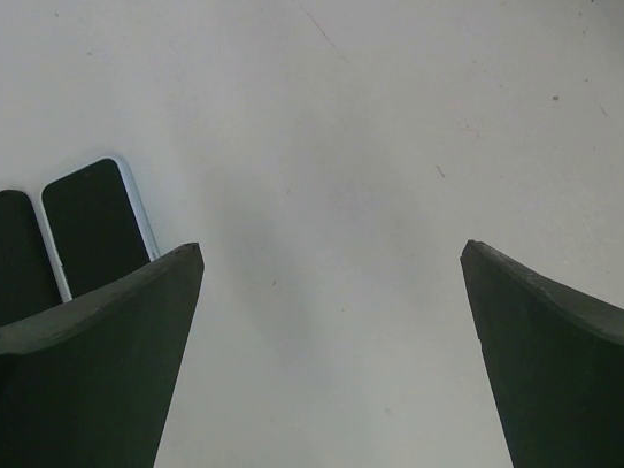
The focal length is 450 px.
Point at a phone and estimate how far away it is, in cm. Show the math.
Pixel: (100, 237)
Edge pixels: (49, 242), (142, 209)
Span in pixels = √((142 − 49)² + (242 − 209)²) = 99 px
Actual span ≈ 7.9 cm
Depth = focal length × actual span / span in pixels = 450 × 7.9 / 99 = 35.9 cm
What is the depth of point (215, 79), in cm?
36.8
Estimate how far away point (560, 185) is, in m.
0.331
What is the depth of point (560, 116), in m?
0.338
